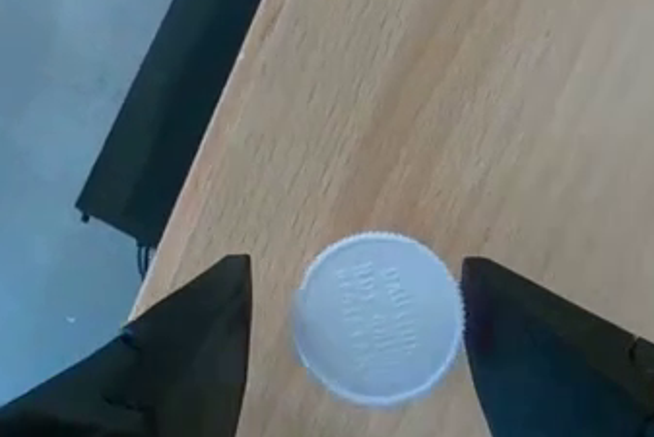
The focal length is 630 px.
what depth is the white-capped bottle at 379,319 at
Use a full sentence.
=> The camera is separated from the white-capped bottle at 379,319 by 3.3 in.
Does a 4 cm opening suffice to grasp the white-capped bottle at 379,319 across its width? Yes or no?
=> Yes
